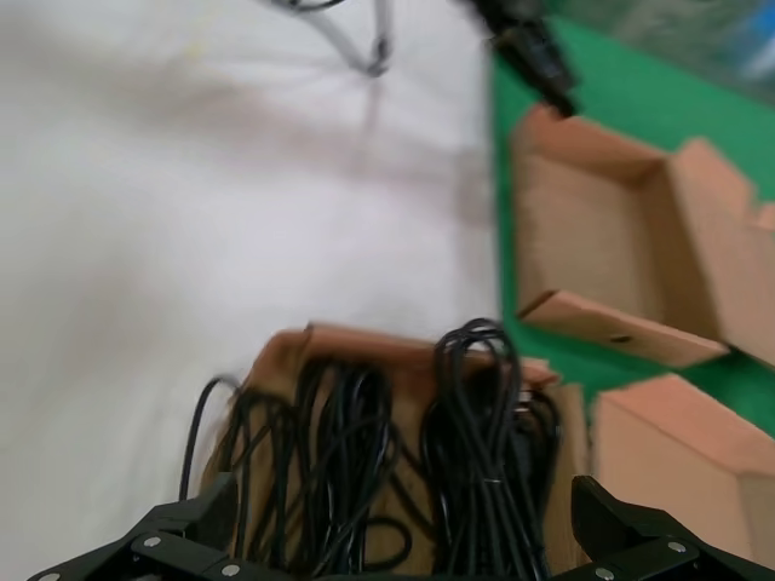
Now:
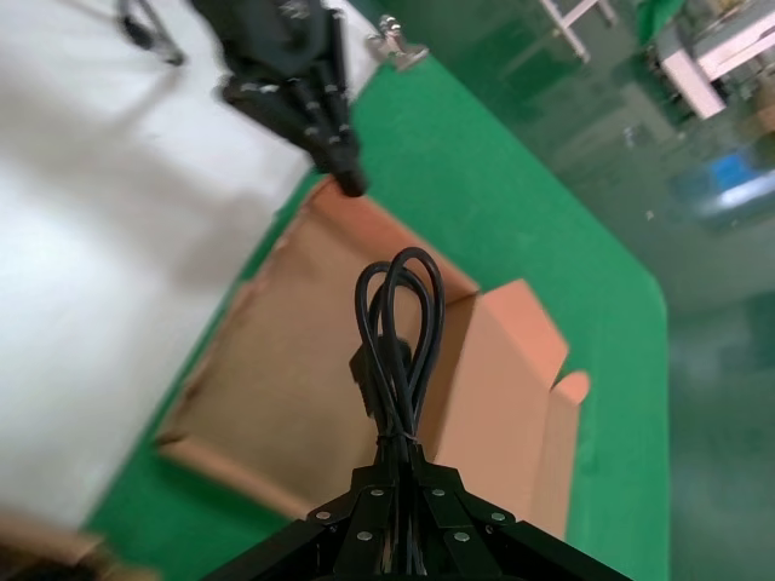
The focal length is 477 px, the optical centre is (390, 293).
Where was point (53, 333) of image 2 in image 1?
[415, 268]
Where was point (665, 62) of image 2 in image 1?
out of view
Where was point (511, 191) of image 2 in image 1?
[636, 84]
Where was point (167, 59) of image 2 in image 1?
[367, 75]
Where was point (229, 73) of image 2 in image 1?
[493, 34]
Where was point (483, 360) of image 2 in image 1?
[696, 206]
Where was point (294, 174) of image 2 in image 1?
[483, 125]
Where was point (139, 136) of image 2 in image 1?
[382, 131]
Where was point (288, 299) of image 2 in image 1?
[536, 207]
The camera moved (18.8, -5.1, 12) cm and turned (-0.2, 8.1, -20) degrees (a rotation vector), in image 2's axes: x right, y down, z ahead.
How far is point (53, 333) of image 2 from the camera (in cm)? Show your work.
Same point in image 1: (415, 268)
Lens distortion: small
Corrected for the turn = (415, 268) rotated by (0.2, -8.1, 20) degrees = (356, 265)
Parallax in x = 356 - 53 = 303 px
Pixels from centre = 356 - 390 = -34 px
Depth = (focal length * move right - pixels from centre * move ahead) / parallax = (477 * 18.8 - (-34) * 12) / 303 = (8967.6 - (-408)) / 303 = 9375.6 / 303 = 30.9 cm
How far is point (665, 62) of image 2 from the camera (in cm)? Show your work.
Same point in image 1: out of view, so can't triangulate
Depth by eye ~ 322.5 cm
